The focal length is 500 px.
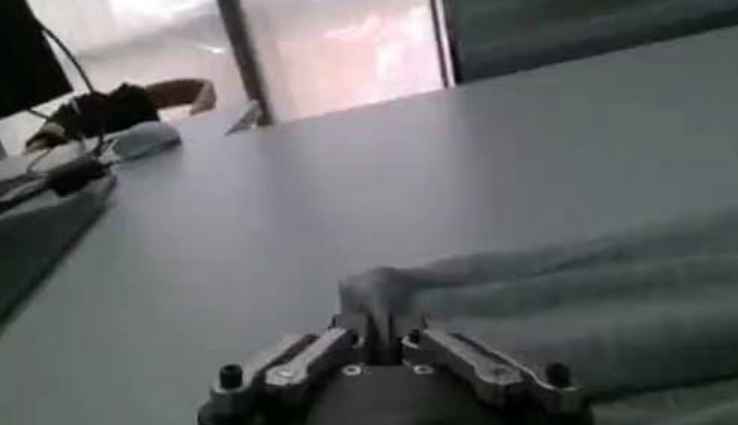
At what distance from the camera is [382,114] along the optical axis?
1.961 feet

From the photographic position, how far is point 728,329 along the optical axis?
0.673ft

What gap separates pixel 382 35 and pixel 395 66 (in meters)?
0.117

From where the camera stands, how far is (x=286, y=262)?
339 mm

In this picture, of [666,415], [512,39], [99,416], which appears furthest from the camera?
[512,39]

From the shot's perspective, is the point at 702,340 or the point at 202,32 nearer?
the point at 702,340

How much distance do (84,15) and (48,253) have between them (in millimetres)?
1712

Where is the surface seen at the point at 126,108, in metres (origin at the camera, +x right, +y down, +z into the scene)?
(-0.815, -0.349, 1.612)

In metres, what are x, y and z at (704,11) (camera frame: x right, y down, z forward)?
(0.690, -0.415, 1.029)

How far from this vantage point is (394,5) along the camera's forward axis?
162.5 centimetres

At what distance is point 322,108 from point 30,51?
1099mm

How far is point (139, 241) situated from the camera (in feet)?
1.413

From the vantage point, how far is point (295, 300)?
0.970 feet

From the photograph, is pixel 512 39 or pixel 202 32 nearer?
pixel 512 39

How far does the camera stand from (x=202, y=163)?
23.54 inches

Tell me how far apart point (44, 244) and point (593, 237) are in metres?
0.463

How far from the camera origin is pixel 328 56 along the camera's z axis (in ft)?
5.689

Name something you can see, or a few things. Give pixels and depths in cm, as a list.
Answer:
- small tuft [374,297]: 23.4 cm
